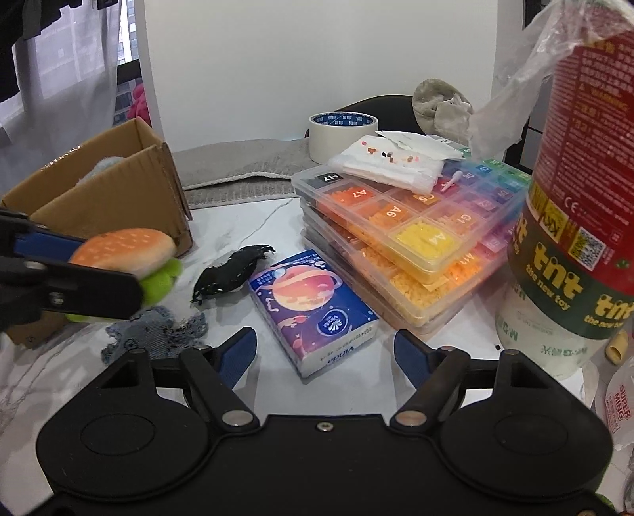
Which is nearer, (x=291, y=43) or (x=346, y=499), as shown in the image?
(x=346, y=499)

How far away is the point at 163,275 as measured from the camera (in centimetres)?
11.4

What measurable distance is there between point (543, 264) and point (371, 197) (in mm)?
111

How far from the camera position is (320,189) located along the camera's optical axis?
196 mm

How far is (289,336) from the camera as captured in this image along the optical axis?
153 millimetres

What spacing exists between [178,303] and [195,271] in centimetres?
3.5

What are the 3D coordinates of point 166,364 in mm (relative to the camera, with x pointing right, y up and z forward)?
(-52, -33, 82)

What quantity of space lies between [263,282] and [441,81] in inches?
27.23

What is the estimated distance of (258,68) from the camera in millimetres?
636

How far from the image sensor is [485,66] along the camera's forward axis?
508 mm

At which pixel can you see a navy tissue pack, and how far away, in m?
[313,314], 0.162 m

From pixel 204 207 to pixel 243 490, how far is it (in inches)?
11.87

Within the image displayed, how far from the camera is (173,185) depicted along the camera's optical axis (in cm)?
19.2

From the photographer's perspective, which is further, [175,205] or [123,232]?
[175,205]

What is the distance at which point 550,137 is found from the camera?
0.315ft

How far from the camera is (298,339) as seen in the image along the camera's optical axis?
0.15 meters

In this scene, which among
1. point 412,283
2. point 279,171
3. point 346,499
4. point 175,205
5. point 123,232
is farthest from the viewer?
point 279,171

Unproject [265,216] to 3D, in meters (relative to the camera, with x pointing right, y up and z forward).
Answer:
(-0.058, 0.044, 0.278)
